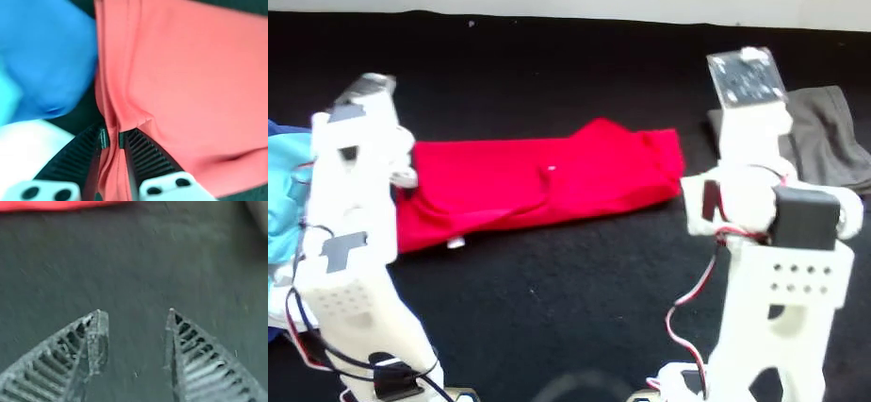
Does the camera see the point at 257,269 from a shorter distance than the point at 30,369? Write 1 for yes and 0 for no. 0
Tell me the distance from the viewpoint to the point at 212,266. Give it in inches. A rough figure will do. Looks like 12 inches.
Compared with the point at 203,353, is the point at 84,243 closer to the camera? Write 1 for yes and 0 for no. 0
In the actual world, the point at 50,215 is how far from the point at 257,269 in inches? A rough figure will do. The distance is about 7 inches.
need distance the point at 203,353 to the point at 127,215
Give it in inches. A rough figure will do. About 8 inches.
